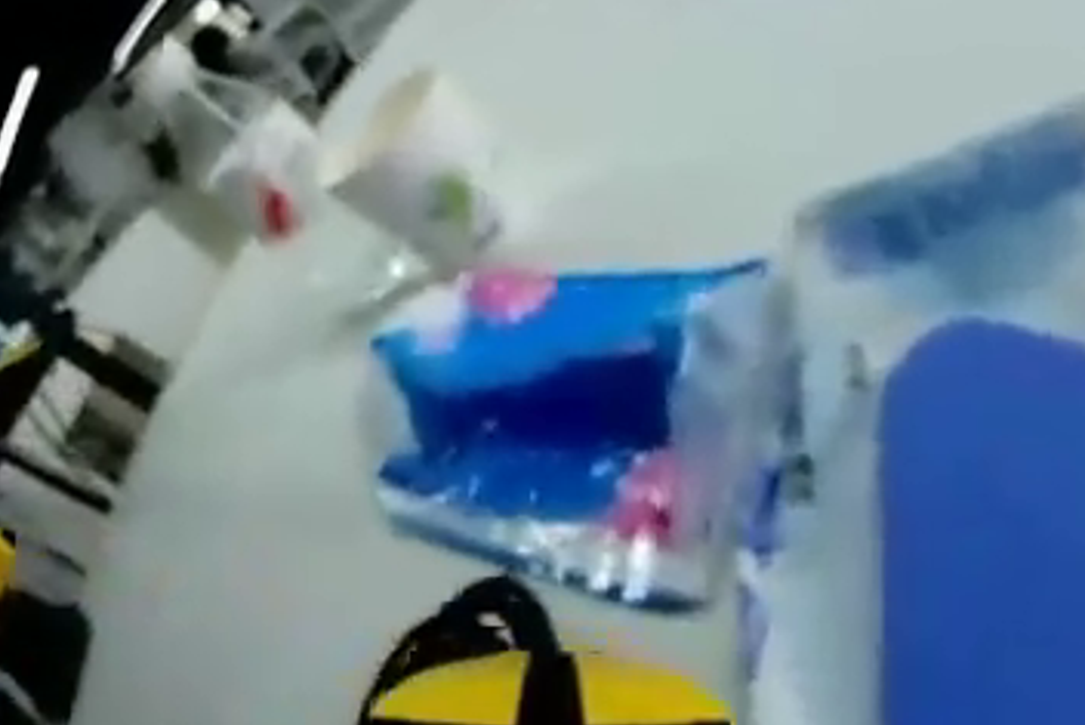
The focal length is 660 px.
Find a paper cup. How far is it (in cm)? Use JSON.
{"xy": [417, 171], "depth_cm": 24.8}
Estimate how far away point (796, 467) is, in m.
0.15
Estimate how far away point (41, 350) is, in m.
0.21
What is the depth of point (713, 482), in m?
0.16
